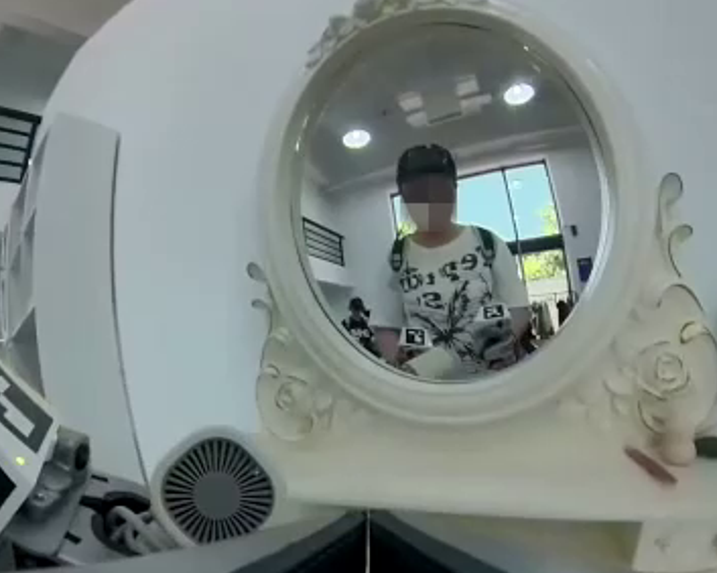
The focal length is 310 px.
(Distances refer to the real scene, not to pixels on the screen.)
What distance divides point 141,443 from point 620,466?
1.155m

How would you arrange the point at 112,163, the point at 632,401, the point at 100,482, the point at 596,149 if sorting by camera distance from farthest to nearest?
the point at 112,163
the point at 596,149
the point at 632,401
the point at 100,482

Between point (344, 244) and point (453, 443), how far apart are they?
1.115ft

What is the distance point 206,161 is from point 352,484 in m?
0.706

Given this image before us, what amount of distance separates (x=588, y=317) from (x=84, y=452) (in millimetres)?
466

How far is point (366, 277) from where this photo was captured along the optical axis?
48.3 cm

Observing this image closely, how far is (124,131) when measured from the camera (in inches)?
36.73

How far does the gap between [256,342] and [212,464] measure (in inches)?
16.09

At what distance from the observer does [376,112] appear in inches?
20.07

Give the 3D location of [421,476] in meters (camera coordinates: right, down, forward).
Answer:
(0.077, 0.226, 0.318)

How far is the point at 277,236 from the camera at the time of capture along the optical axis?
1.646 feet

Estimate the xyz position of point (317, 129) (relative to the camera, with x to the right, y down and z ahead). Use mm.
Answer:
(-71, -281, 535)

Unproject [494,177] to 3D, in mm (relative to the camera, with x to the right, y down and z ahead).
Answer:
(195, -164, 429)

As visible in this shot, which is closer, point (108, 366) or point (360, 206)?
point (360, 206)

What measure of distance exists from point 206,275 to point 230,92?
0.425 meters

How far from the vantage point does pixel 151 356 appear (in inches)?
28.33

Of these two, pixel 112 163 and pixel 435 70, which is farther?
pixel 112 163

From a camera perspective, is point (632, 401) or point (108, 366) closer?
point (632, 401)

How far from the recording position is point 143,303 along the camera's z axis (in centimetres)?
75.0

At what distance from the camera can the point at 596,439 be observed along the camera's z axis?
275 mm

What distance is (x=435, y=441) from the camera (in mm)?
356

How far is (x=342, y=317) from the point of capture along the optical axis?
476 millimetres

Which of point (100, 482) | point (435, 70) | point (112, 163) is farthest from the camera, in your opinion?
point (112, 163)
